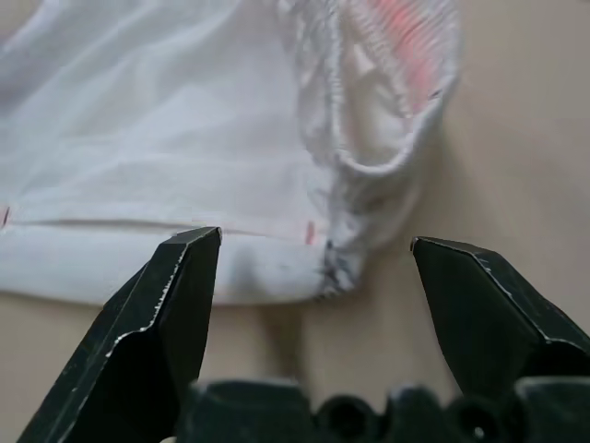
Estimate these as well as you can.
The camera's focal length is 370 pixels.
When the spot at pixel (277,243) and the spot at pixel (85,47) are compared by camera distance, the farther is the spot at pixel (85,47).
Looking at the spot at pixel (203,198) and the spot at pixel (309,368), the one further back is the spot at pixel (203,198).
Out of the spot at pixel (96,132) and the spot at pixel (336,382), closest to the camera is the spot at pixel (336,382).
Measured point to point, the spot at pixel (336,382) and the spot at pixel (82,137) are 169 millimeters apart.
